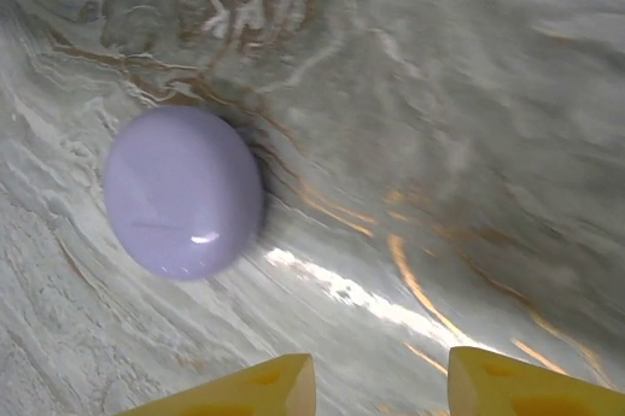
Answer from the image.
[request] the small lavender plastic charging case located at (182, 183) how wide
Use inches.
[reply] Around 1.8in
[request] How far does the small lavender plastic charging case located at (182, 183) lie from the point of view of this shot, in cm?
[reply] Around 12.3cm
